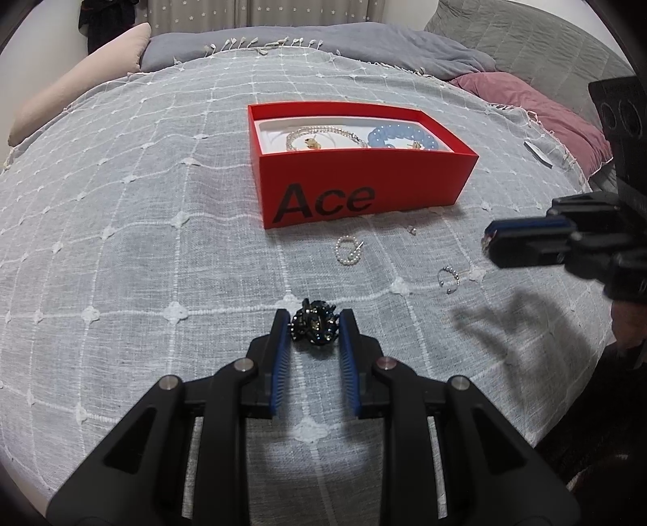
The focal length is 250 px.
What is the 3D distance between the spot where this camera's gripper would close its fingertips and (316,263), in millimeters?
39

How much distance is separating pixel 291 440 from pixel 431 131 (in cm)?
27.5

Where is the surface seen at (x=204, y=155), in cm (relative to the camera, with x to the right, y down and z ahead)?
(-10.7, -9.7, 21.4)

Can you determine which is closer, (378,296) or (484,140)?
(378,296)

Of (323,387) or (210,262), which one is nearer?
(323,387)

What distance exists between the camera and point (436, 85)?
17.77 inches

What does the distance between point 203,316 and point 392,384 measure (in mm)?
107

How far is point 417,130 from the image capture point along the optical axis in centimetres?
20.4

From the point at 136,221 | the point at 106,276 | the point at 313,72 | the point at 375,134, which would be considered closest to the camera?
the point at 106,276

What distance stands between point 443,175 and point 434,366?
141 millimetres

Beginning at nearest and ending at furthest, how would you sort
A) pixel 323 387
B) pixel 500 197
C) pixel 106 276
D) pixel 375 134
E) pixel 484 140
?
1. pixel 323 387
2. pixel 106 276
3. pixel 375 134
4. pixel 500 197
5. pixel 484 140

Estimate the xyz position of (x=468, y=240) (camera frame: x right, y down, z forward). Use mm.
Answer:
(132, -13, 181)

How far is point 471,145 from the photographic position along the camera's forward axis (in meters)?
0.308

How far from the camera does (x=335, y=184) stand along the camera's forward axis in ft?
0.499

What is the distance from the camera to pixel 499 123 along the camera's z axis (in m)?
0.453

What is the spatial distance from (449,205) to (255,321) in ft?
0.641

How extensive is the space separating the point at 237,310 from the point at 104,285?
105 mm

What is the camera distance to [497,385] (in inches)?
4.26

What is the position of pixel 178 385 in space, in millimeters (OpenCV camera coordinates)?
(-42, 41, 62)

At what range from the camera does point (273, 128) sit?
0.602 ft

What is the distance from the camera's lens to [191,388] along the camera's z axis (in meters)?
0.067

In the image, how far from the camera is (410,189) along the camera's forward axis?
17.6 centimetres

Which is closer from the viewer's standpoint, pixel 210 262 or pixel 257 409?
pixel 257 409

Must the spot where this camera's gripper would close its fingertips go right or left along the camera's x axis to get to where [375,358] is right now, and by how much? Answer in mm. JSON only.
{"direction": "right", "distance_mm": 23}

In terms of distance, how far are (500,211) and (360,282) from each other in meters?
0.197

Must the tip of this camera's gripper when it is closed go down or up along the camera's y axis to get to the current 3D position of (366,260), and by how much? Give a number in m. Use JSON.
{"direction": "up", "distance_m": 0.031}

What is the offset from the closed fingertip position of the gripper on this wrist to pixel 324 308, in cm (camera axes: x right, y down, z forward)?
(0.6, -0.9, -0.9)
